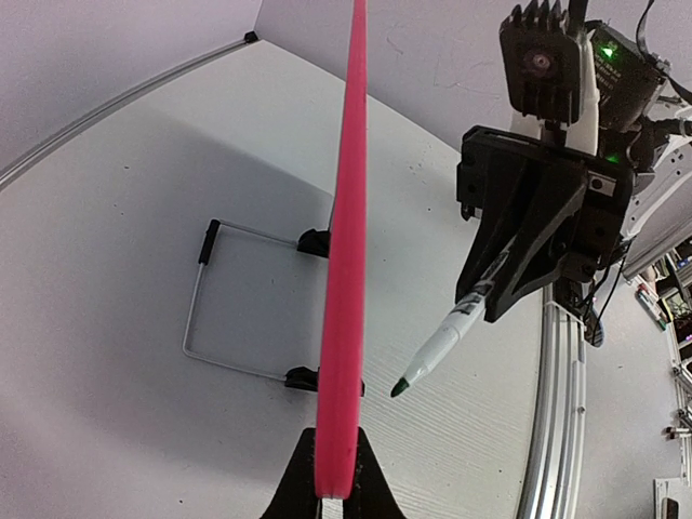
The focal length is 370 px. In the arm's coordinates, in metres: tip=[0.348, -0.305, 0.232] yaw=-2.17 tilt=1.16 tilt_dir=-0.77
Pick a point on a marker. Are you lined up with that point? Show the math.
Marker: pixel (469, 308)
Spot straight below the gripper: (240, 477)
Gap right in the image: about 0.061 m
Gap up in the image: about 0.056 m
Image right, in the arm's axes = (cos(yaw), sin(yaw)) = (cos(-2.17), sin(-2.17)) = (-0.564, -0.826)
Image up, in the arm's axes = (-sin(yaw), cos(yaw)) = (0.826, -0.564)
Move = gap right * image right + gap up * image up = 0.061 * (-0.564, -0.826) + 0.056 * (0.826, -0.564) = (0.012, -0.082) m
Goal = tip + move = (0.348, -0.305) + (0.012, -0.082) = (0.360, -0.387) m
Length of the move = sqrt(0.012^2 + (-0.082)^2) = 0.083 m
Lined up (within 0.02 m)? 0.083 >= 0.02, so no
